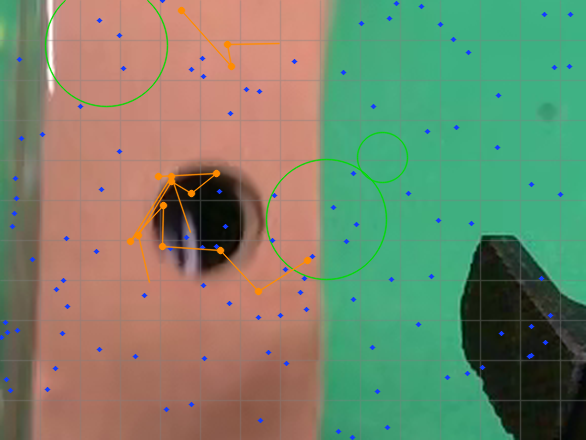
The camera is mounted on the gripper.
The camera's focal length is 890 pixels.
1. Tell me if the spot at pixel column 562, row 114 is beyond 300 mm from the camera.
yes
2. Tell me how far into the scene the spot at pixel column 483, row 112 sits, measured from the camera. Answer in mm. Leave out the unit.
458
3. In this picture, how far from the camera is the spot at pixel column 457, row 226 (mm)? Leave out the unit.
452
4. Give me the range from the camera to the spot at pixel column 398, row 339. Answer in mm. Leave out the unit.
441
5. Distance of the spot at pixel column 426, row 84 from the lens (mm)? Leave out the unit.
453
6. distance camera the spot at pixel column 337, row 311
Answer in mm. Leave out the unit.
433
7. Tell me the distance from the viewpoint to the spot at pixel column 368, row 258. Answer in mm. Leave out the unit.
440
